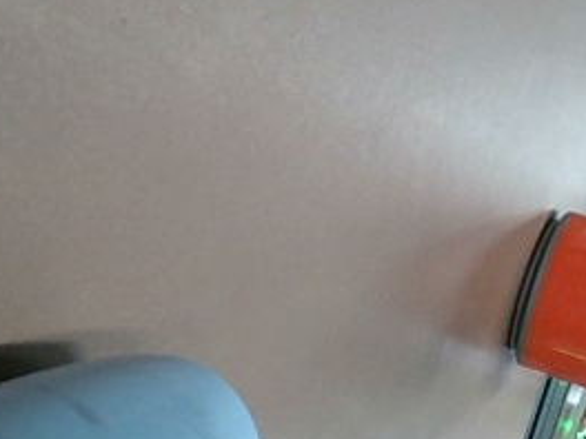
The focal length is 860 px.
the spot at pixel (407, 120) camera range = 44.0 centimeters
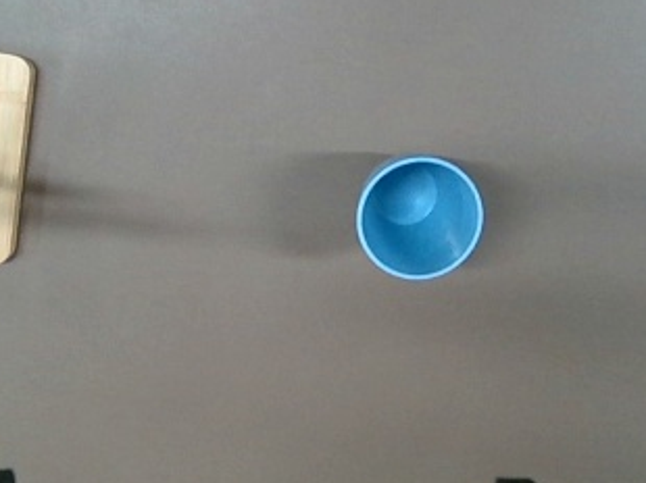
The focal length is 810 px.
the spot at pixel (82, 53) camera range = 59.0 centimeters
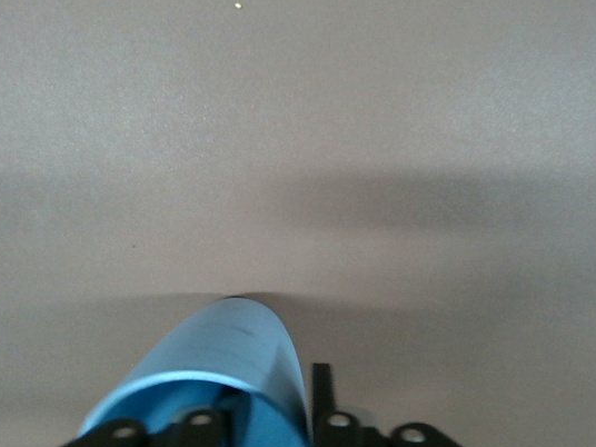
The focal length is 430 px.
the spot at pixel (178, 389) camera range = 19.8 centimeters
